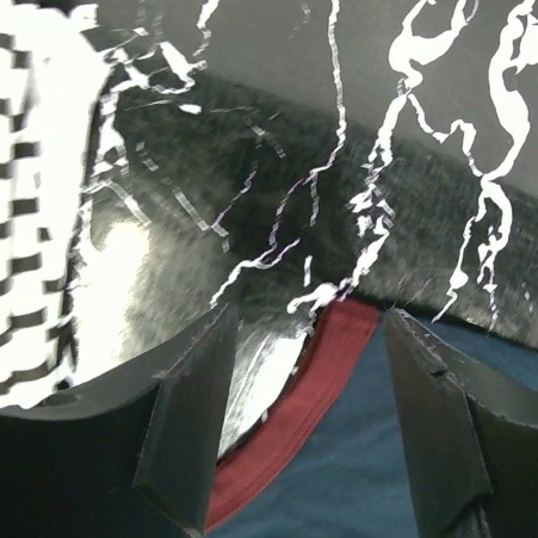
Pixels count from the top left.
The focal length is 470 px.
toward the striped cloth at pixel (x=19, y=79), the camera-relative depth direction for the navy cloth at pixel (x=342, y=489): closer
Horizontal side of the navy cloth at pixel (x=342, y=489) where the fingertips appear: left
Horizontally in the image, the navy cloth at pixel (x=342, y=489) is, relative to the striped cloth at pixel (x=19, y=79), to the right.
